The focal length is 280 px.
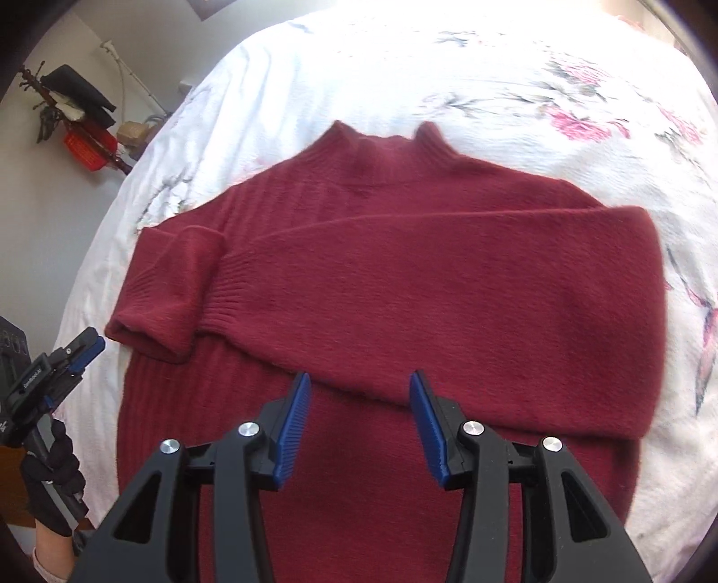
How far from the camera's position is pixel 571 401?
0.378 feet

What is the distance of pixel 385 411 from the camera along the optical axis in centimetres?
15.0

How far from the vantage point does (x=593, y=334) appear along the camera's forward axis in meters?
0.12

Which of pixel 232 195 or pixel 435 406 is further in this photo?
pixel 232 195

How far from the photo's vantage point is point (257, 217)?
250 mm

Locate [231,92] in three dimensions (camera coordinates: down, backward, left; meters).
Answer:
(-0.524, -0.470, 0.314)

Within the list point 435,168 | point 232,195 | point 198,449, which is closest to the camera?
point 198,449

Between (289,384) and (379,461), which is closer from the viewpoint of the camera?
(379,461)

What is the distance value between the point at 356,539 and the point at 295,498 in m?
0.05

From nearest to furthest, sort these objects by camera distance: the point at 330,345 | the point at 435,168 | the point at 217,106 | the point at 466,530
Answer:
the point at 466,530, the point at 330,345, the point at 435,168, the point at 217,106

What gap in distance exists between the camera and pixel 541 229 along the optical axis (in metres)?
0.15

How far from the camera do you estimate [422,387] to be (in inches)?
3.97

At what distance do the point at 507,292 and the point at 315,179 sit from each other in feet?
0.66

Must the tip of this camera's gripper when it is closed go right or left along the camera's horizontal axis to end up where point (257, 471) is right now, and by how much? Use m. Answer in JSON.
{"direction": "left", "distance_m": 0.029}

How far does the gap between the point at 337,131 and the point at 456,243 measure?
18.7 centimetres

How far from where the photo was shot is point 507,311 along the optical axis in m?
0.15

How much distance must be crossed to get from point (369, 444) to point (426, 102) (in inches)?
14.26

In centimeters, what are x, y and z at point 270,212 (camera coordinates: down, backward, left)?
(-9.0, -24.7, 8.6)

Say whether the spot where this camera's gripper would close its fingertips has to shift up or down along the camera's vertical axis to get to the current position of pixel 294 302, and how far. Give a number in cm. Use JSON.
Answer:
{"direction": "up", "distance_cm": 3.8}

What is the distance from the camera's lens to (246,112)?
0.41 meters

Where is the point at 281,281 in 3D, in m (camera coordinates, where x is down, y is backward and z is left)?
(-0.017, -0.198, 0.058)

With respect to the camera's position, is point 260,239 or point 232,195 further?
point 232,195

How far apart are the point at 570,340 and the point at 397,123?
10.91 inches

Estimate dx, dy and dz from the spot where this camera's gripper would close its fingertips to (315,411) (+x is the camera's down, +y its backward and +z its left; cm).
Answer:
(2.9, -3.0, 2.8)

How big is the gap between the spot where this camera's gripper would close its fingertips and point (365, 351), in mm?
33

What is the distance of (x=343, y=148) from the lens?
0.25 meters
